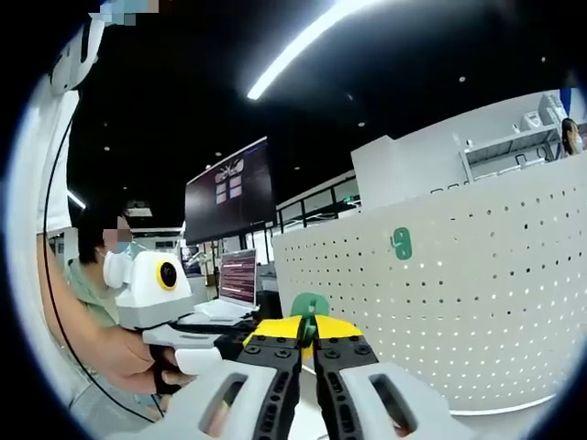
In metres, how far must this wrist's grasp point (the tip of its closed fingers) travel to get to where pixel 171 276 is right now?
0.129

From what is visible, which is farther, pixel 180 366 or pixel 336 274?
pixel 336 274

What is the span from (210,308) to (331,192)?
385.4 centimetres

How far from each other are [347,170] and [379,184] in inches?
46.66

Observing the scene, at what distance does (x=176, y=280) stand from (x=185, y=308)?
30mm

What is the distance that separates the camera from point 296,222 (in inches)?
200.37

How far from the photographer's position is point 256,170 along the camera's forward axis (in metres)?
0.688

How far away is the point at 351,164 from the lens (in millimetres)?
3537

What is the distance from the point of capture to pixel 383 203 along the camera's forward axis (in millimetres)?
2667

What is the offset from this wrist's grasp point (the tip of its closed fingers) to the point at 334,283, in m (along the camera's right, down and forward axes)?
(0.043, 0.052, 0.218)

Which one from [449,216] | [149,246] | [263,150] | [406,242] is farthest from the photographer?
[149,246]

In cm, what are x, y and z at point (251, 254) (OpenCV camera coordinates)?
(-22.0, 11.9, 78.0)

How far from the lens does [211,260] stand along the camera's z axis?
13.385ft

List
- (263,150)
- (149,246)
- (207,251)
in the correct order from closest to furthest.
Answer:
(263,150), (207,251), (149,246)

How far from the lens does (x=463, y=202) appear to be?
0.580 feet

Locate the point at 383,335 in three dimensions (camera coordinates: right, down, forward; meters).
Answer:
(0.128, 0.177, 0.260)

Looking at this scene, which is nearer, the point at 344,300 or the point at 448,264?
the point at 448,264

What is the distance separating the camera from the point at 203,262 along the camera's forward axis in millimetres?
4122

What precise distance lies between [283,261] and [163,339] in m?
0.381

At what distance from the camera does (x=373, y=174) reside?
2.786m

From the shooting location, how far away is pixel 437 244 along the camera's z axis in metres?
0.206

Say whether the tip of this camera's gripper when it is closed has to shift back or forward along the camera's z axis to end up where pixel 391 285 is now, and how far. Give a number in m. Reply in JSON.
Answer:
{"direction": "forward", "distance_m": 0.130}

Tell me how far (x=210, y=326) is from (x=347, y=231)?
25.3cm

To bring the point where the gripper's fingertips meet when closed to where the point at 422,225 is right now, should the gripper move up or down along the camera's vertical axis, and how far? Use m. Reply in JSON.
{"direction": "up", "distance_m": 0.056}

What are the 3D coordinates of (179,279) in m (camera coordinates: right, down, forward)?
(-0.116, 0.050, 0.148)

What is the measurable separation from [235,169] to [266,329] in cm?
76.6

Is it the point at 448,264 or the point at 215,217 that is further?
the point at 215,217
